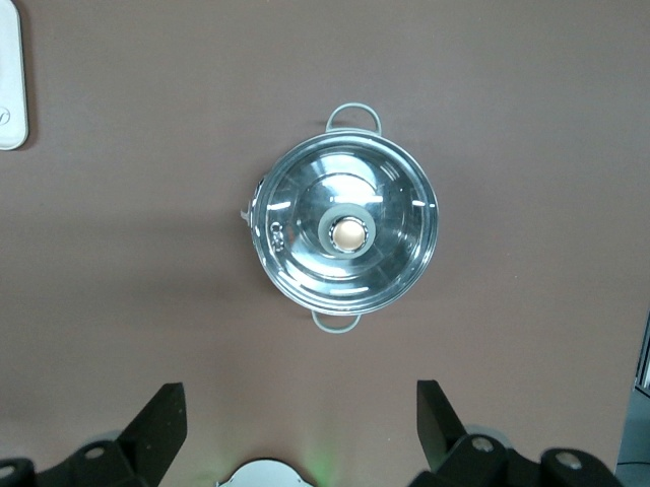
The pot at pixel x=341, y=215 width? ~9.7 in
